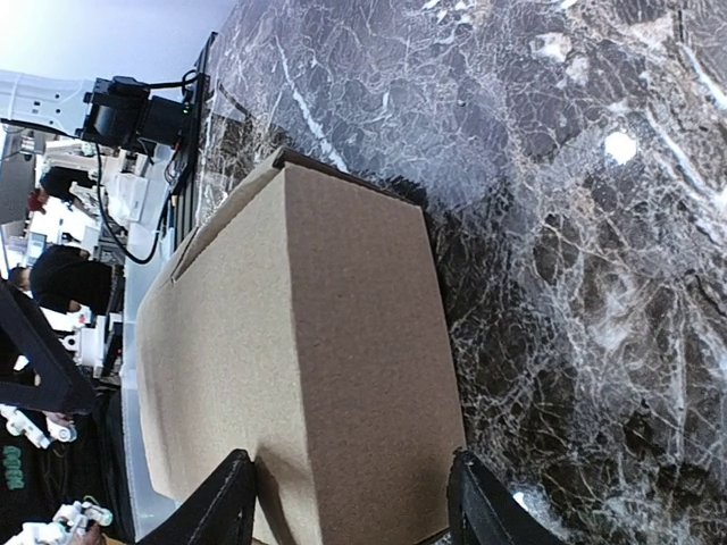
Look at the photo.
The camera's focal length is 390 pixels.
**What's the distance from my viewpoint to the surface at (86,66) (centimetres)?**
53.0 centimetres

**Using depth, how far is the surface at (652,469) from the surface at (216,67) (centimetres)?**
56.6 centimetres

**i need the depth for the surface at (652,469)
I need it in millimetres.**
68 millimetres

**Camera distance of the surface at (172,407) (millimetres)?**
162 millimetres

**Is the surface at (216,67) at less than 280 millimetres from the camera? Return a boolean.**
False

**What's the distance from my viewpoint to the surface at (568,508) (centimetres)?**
8.3 centimetres

